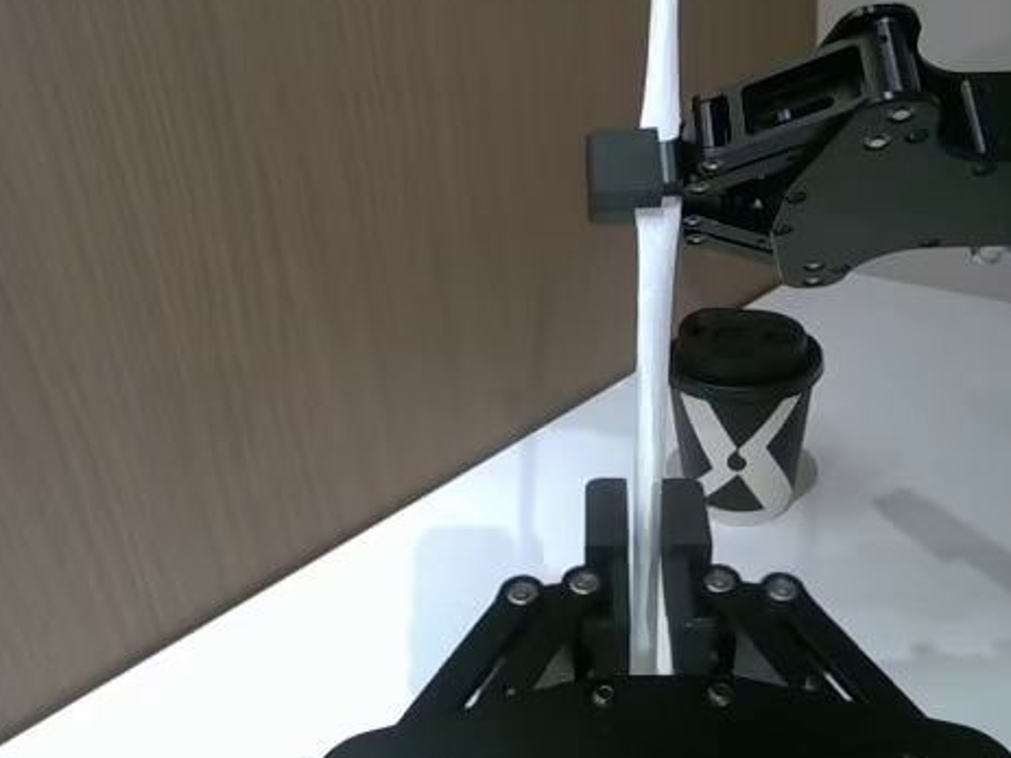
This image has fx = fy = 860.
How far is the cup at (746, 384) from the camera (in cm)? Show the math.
True size ≈ 12.0 cm
Opposite edges: (746, 311), (746, 520)
Size in the image = 520 - 311 = 209 px
Distance from the camera = focal length · true size / size in the image = 860 · 12.0 / 209 = 49.4 cm
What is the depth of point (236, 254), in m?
0.415
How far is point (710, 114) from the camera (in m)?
0.192
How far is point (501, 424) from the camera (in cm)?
58.7
